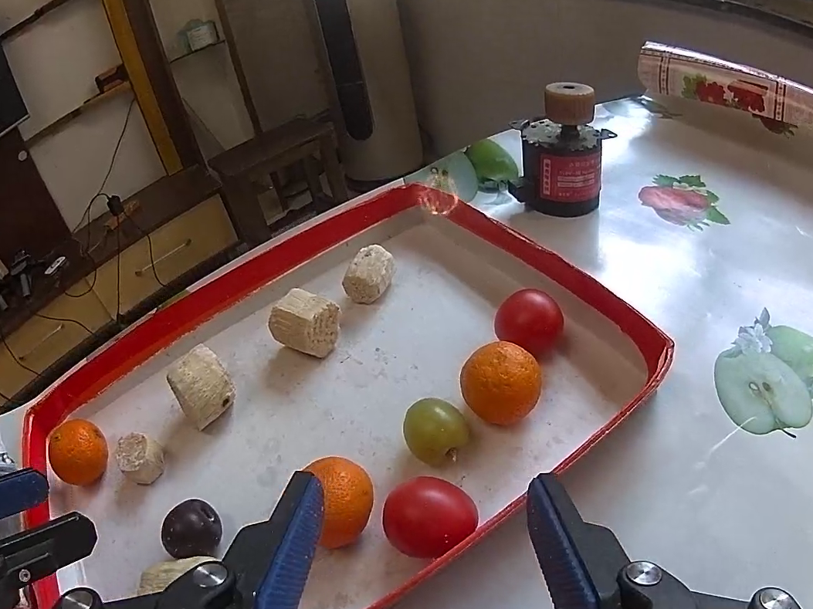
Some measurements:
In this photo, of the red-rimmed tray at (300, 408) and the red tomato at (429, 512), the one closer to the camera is the red tomato.
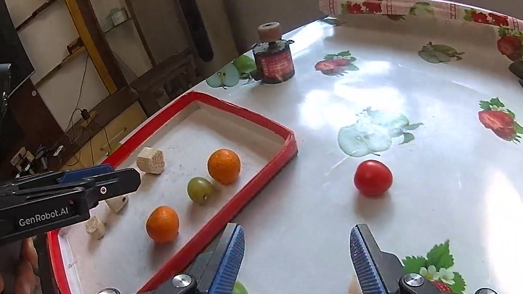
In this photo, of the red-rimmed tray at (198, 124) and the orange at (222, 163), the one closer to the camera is the orange.
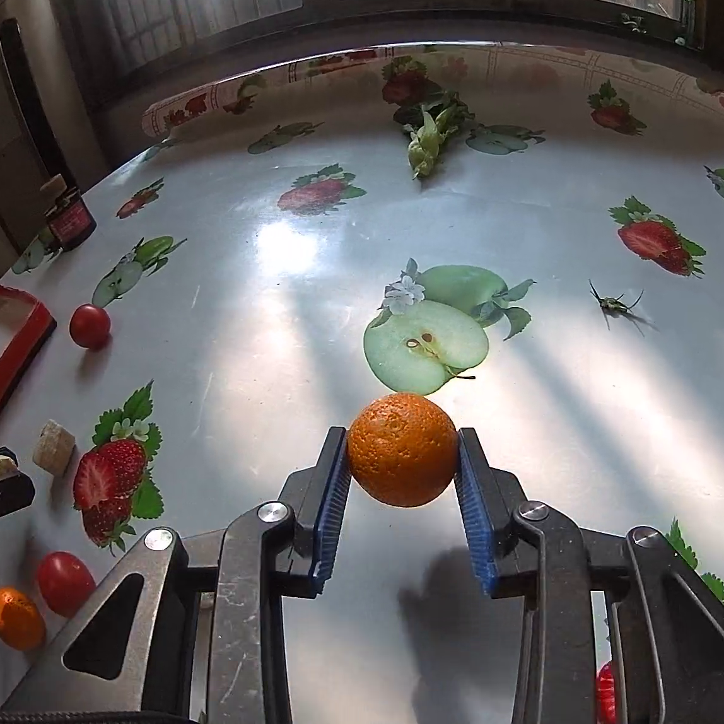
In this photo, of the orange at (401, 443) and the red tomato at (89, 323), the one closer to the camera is the orange.
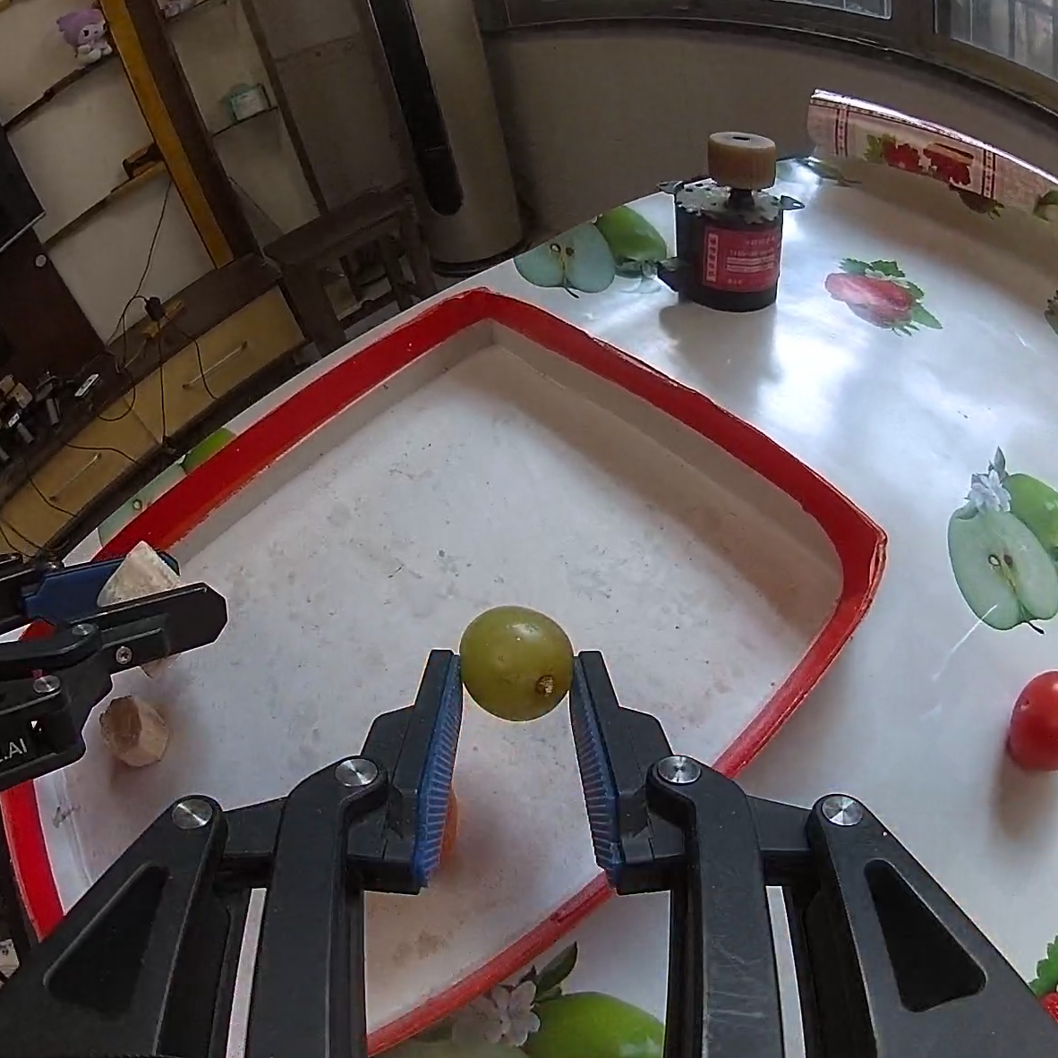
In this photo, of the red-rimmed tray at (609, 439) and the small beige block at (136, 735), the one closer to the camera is the small beige block.
